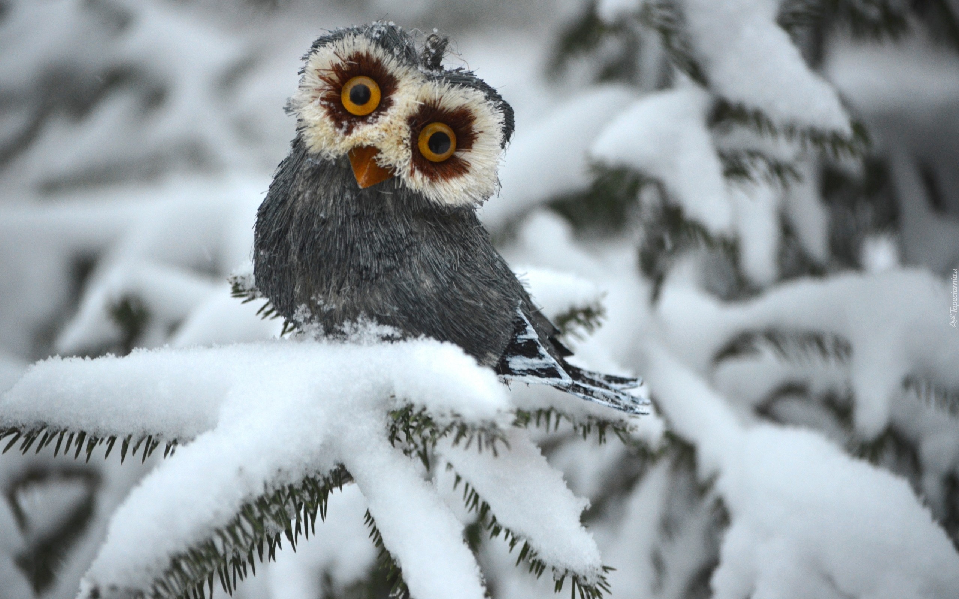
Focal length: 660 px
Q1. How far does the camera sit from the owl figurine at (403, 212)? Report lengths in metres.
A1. 0.212 metres

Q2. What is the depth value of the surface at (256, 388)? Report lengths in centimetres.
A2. 19.9 centimetres

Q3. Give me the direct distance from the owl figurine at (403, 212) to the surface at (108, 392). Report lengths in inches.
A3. 4.1 inches

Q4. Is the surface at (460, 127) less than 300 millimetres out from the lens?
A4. Yes

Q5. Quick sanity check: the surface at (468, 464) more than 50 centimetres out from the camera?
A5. No

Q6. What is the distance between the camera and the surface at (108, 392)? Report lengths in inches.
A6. 7.8 inches

